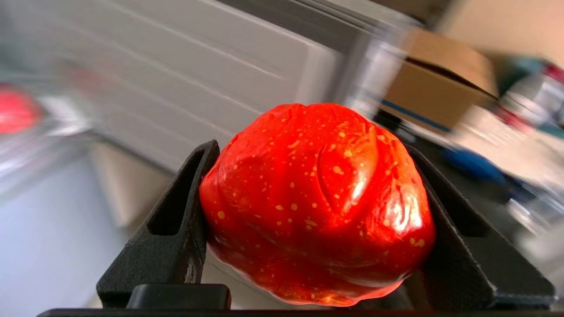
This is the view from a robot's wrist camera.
<question>Say which is nearer to the lens: the spot at pixel x=121, y=230 or the spot at pixel x=27, y=298.</question>
<answer>spot at pixel x=27, y=298</answer>
<question>Which is farther away in this picture, the spot at pixel x=105, y=238 or the spot at pixel x=15, y=206?</question>
<answer>spot at pixel x=105, y=238</answer>
<question>Distance of the spot at pixel x=47, y=171 from the lens in meters?</question>
<answer>0.611</answer>
<question>Estimate the camera's range to the spot at pixel x=58, y=197. Report lengths in meters.</question>
<answer>0.662</answer>
<question>Is the separation between the spot at pixel x=55, y=200 and the camera under 0.4 m? Reply YES or NO.</question>
<answer>NO.</answer>
